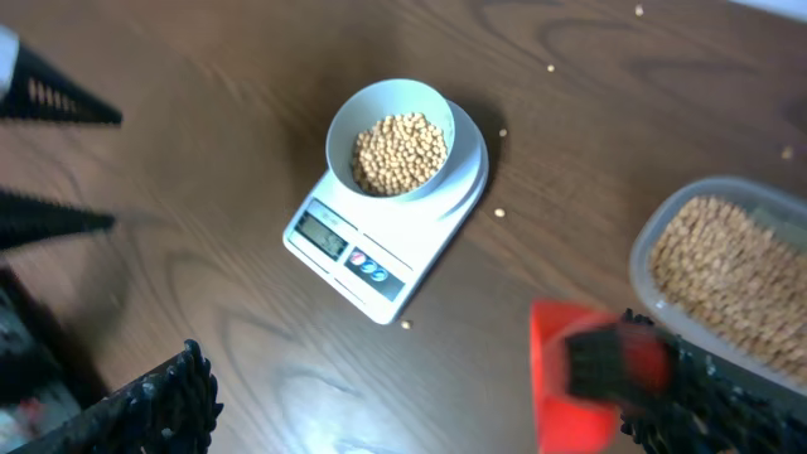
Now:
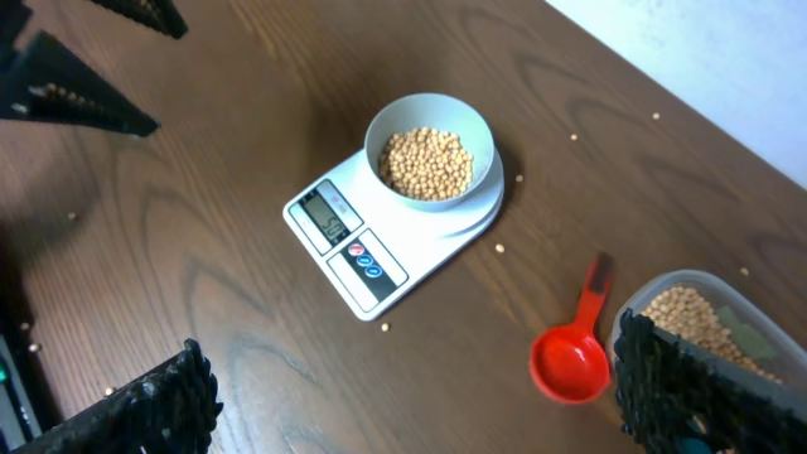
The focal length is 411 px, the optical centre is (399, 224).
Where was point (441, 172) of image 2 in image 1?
[414, 156]
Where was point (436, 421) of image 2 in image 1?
[478, 404]
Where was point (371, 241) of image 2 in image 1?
[369, 246]
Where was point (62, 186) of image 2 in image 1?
[100, 275]
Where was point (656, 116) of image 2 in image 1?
[639, 11]
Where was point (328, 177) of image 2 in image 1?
[314, 195]
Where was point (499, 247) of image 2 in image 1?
[499, 212]
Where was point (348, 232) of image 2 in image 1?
[346, 243]
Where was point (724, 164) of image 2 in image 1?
[735, 37]
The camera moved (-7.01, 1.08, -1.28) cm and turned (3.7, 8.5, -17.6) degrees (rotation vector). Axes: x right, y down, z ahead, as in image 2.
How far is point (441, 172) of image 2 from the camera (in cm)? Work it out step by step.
In image 1: (414, 156)
Lens distortion: small
Without the rotation = (414, 156) rotated by (-3.7, -8.5, 17.6) degrees = (370, 181)
Disparity in x = 370 - 441 = -71 px
Pixels from centre = 370 - 399 = -29 px
Depth = (focal length · move right - pixels from centre · move ahead) / disparity = (411 · (-7.01) - (-29) · (-1.28)) / (-71) = (-2881.11 - 37.12) / (-71) = -2918.23 / (-71) = 41.1 cm
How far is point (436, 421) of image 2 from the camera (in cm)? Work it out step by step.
In image 1: (478, 404)
Lens distortion: small
Without the rotation = (478, 404) rotated by (-3.7, -8.5, 17.6) degrees = (355, 441)
Disparity in x = 355 - 436 = -81 px
Pixels from centre = 355 - 399 = -44 px
Depth = (focal length · move right - pixels from centre · move ahead) / disparity = (411 · (-7.01) - (-44) · (-1.28)) / (-81) = (-2881.11 - 56.32) / (-81) = -2937.43 / (-81) = 36.3 cm
